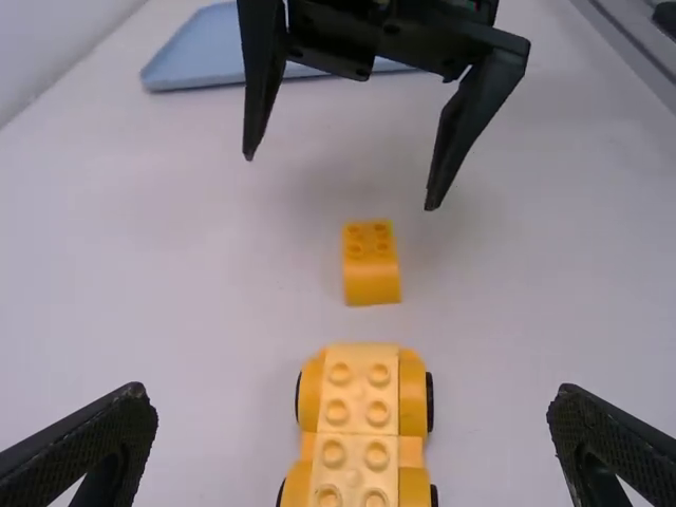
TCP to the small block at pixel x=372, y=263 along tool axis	5 in
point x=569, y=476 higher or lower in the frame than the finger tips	Lower
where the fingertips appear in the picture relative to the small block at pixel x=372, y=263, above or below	Below
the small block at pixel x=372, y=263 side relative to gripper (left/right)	Right
